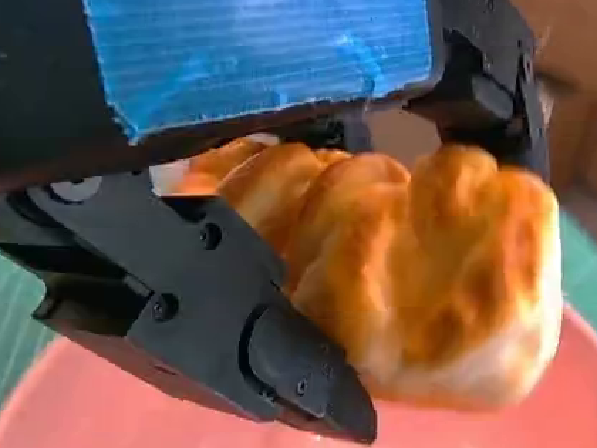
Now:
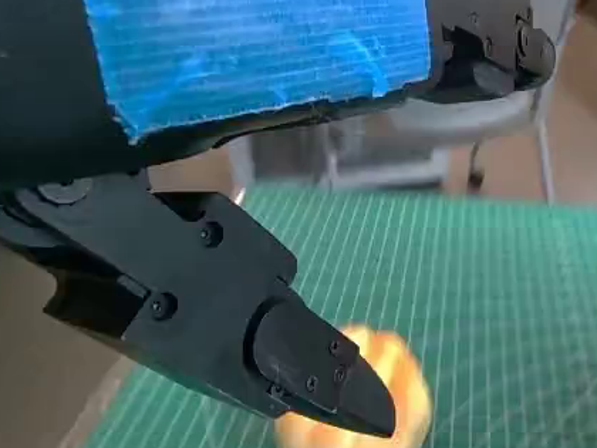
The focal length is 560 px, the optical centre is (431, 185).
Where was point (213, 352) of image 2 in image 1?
on the gripper
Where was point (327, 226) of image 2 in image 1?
out of view
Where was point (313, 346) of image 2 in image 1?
on the gripper
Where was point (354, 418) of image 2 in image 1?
on the gripper
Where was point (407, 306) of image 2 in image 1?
out of view
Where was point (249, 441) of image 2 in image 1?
out of view
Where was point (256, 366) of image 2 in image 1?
on the gripper
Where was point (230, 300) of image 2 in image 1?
on the gripper
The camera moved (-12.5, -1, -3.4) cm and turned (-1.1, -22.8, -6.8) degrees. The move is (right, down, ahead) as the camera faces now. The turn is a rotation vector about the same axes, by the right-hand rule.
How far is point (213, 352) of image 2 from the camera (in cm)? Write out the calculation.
In image 1: it moves with the camera, so can't triangulate
Depth ≈ 8.3 cm
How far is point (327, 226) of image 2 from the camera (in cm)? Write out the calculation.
In image 1: out of view, so can't triangulate
Depth ≈ 43.4 cm
